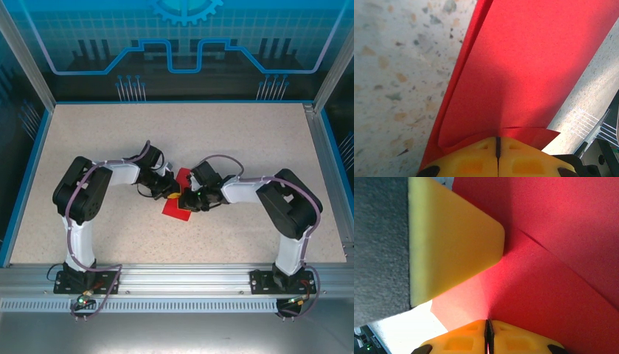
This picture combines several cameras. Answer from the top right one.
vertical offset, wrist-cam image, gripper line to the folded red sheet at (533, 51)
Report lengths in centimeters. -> Up: 4.7 cm
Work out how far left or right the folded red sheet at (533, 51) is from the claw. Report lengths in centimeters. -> Right: 1.5 cm
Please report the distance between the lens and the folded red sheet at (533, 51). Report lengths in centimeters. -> 8.0 cm
